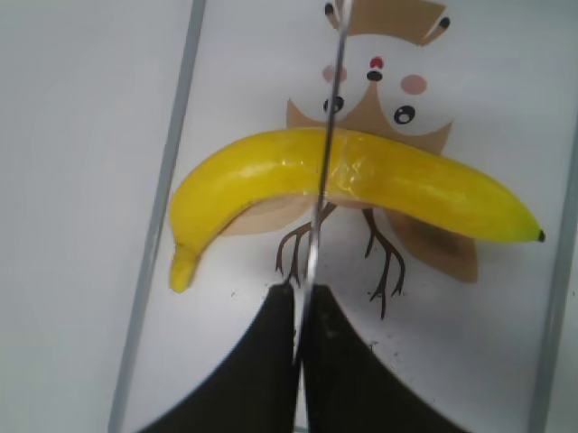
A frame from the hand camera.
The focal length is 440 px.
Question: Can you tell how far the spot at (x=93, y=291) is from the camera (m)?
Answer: 0.258 m.

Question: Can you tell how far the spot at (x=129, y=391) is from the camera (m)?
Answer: 0.248 m.

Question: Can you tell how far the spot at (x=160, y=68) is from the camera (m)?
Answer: 0.259 m.

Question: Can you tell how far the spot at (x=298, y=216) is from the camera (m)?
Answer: 0.241 m.

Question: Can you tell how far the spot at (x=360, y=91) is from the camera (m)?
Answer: 0.242 m.

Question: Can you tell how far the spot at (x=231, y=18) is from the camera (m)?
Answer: 0.252 m.

